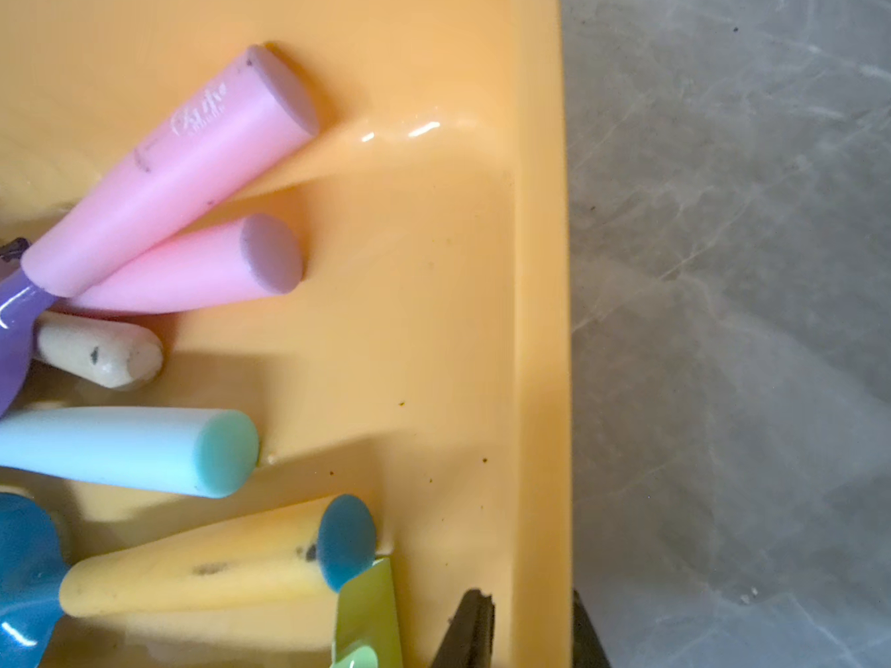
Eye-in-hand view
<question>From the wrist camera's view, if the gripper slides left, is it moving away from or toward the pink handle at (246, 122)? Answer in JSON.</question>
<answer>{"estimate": "toward"}</answer>
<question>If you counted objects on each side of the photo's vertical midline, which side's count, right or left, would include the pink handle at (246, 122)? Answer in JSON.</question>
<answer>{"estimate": "left"}</answer>
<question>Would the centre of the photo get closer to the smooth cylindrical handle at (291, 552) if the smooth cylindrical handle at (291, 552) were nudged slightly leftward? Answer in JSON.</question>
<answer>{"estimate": "no"}</answer>
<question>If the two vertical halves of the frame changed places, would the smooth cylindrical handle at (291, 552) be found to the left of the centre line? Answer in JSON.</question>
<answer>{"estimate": "no"}</answer>
